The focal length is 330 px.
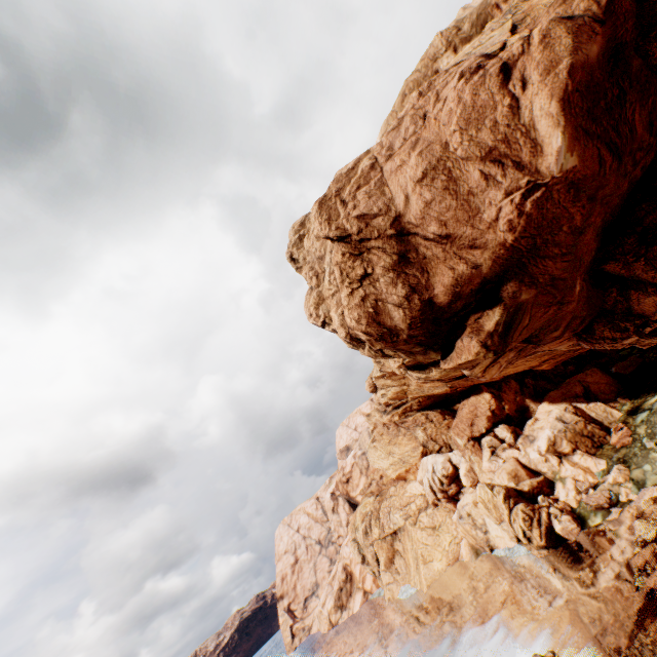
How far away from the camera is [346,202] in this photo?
20453mm

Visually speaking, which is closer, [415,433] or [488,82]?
[488,82]

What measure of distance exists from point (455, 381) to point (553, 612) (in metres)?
25.9

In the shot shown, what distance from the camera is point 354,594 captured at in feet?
246

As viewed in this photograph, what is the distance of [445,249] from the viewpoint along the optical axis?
17812 mm

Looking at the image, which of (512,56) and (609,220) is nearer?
(512,56)

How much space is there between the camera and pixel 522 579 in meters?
35.0

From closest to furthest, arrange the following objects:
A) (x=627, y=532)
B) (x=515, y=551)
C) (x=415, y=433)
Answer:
(x=627, y=532) → (x=515, y=551) → (x=415, y=433)

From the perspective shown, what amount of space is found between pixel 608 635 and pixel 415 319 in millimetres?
25389

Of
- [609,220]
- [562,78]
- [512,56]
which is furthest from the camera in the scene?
[609,220]

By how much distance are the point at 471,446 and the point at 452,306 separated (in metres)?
38.2

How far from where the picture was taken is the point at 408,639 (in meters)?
43.2

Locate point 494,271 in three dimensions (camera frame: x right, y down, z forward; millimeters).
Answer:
(8674, -2981, 17188)

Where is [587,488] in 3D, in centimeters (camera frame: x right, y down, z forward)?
(2873, 1769, 3641)

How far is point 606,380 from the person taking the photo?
44.9m

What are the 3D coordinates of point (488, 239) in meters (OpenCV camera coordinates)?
(7.96, -4.43, 16.39)

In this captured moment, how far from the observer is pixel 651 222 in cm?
1898

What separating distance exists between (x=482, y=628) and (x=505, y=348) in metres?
32.8

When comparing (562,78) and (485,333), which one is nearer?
(562,78)

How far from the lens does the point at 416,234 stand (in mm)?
18516

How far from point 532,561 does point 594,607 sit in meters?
12.6

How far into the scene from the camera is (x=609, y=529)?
3119 centimetres

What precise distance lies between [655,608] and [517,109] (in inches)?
1234
